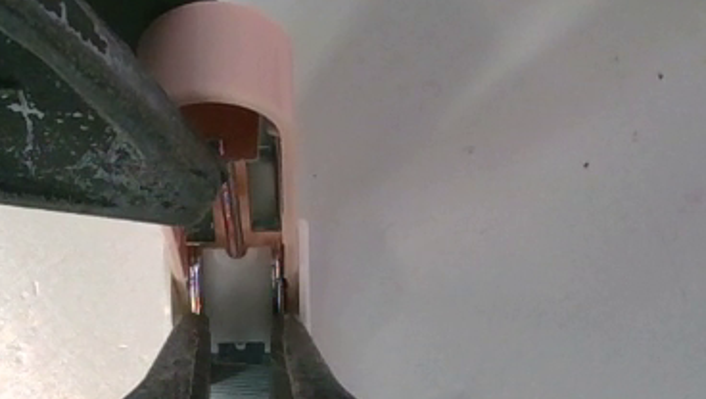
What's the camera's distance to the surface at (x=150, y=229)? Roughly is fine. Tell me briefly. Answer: Maybe 17 cm.
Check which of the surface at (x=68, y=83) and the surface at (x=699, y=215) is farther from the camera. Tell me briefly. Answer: The farther one is the surface at (x=699, y=215).
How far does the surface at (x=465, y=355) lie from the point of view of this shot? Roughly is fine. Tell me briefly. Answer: 17 cm, roughly.
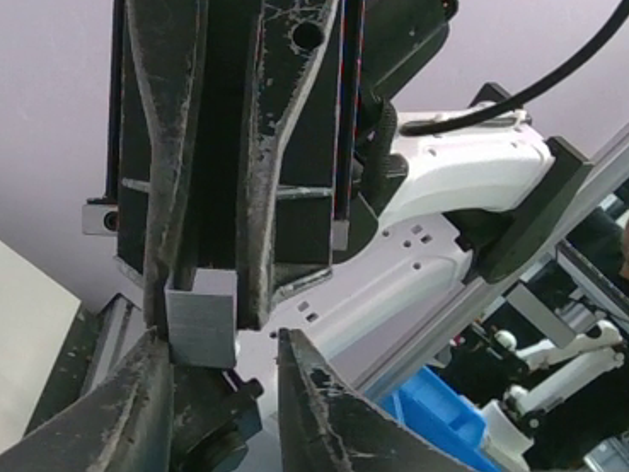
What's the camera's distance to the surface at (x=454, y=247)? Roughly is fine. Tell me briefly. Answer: Maybe 55 cm.
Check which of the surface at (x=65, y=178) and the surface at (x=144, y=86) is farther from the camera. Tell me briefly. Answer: The farther one is the surface at (x=65, y=178).
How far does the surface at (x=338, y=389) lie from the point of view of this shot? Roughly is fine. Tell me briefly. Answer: 11 cm, roughly.
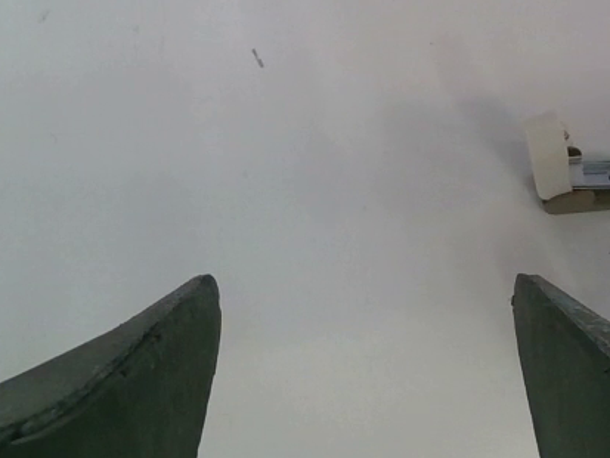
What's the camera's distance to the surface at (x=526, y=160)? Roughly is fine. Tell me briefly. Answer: Maybe 33 cm.
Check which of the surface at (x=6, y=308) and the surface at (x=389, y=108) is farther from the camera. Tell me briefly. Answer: The farther one is the surface at (x=389, y=108).
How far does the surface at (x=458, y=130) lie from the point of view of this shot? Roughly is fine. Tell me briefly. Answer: 34 cm, roughly.
